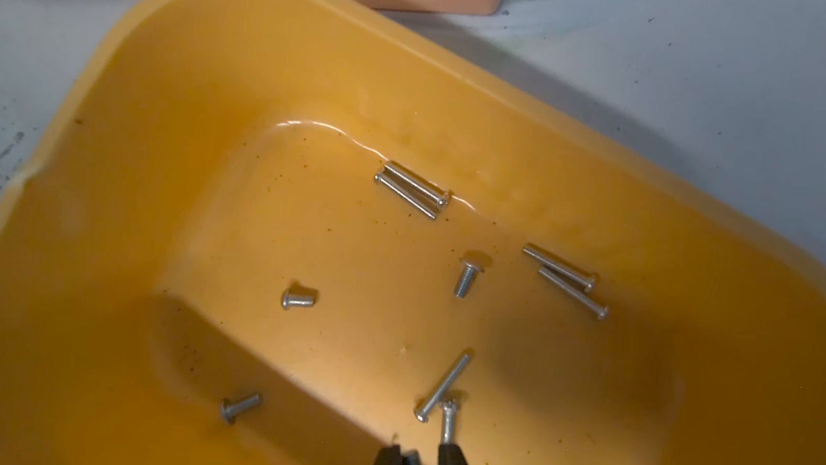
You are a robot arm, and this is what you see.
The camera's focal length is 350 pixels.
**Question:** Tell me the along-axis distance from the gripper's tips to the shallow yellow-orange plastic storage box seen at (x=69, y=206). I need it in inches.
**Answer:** Approximately 1.8in

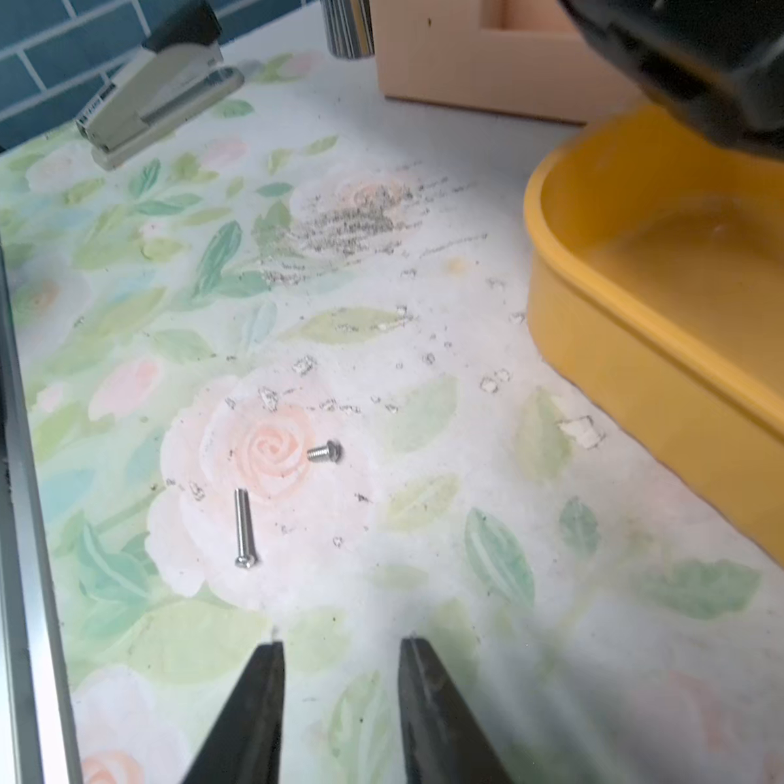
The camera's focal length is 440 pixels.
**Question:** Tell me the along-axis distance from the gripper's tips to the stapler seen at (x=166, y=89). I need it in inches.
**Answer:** Approximately 15.4in

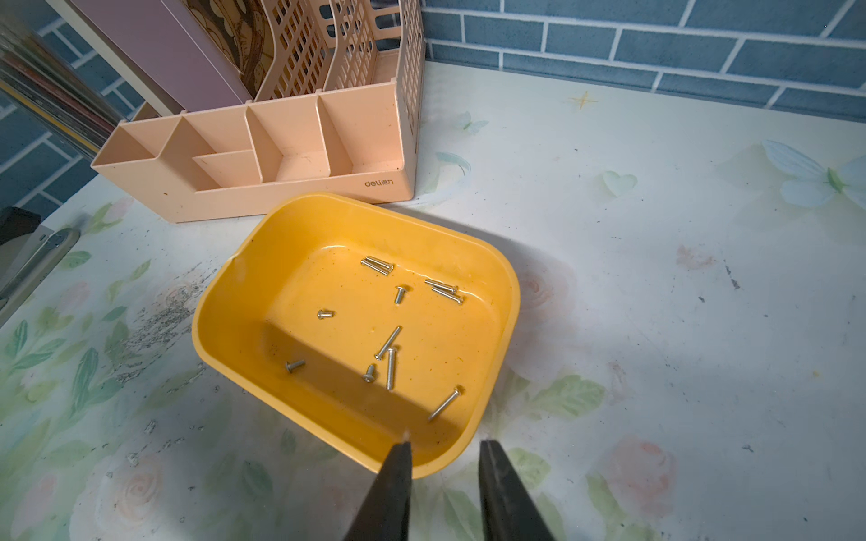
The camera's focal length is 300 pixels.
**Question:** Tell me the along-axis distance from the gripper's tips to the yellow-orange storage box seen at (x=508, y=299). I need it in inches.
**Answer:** Approximately 5.4in

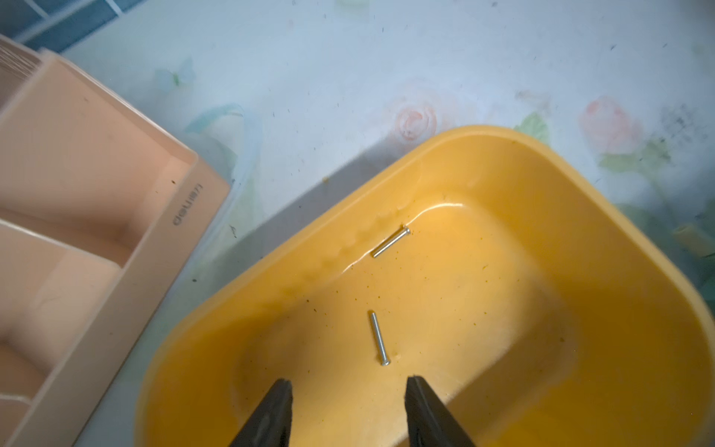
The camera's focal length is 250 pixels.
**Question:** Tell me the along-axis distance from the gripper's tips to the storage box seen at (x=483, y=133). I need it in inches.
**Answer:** Approximately 3.1in

